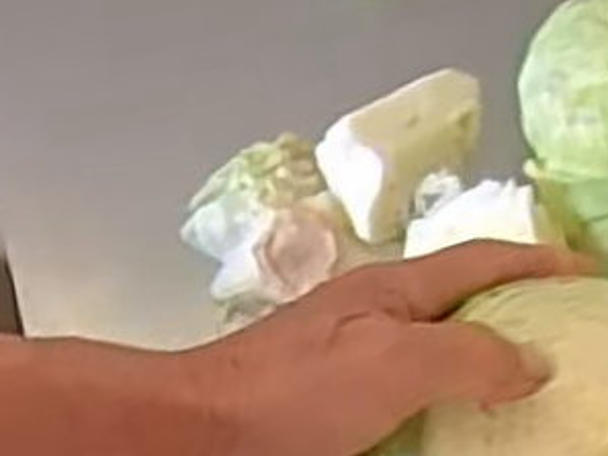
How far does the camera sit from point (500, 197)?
20.61 inches

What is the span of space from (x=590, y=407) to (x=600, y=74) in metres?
0.146

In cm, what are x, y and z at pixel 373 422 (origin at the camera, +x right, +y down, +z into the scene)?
(1.9, 5.2, 38.2)

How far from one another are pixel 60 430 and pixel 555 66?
10.09 inches

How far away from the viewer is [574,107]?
514mm

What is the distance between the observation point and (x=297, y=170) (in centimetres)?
58.3

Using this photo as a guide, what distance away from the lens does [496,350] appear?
1.297 feet

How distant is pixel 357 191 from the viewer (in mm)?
558

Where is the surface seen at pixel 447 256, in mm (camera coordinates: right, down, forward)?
(43, 9, 429)

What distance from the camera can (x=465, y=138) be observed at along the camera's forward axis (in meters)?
0.584

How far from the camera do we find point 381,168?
554 mm

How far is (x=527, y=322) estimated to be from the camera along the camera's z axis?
42.5 cm

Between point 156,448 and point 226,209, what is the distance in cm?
22.1

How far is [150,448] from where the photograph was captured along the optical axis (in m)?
0.369

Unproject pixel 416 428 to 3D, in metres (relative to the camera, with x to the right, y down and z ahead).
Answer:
(0.032, 0.057, 0.407)
